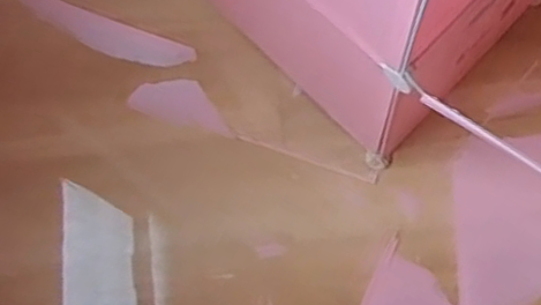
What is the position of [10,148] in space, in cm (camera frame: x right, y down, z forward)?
(-39.9, -0.7, 115.6)

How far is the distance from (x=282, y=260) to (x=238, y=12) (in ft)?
1.294

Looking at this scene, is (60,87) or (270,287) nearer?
(270,287)

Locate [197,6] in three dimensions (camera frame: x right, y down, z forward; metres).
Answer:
(-0.117, -0.237, 1.176)

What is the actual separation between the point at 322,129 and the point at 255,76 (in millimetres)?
139

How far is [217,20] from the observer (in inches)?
46.03

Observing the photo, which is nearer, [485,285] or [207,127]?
[485,285]

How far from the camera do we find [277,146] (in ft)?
3.629

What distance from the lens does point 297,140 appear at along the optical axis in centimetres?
110.5

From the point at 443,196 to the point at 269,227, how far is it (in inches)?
10.34

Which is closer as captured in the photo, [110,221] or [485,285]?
[485,285]

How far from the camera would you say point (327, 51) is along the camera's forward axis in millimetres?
1085

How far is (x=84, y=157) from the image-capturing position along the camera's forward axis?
114.4cm

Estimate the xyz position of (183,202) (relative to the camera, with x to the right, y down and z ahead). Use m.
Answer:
(-0.128, 0.075, 1.105)

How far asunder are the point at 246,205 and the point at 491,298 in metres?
0.382

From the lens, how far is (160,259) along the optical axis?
109.2 centimetres

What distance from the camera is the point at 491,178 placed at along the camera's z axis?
3.466 feet

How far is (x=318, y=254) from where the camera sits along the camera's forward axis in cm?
106.5

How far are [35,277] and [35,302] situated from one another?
0.035 metres

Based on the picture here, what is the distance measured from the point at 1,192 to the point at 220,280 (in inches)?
14.47

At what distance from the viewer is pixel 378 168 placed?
1.077m
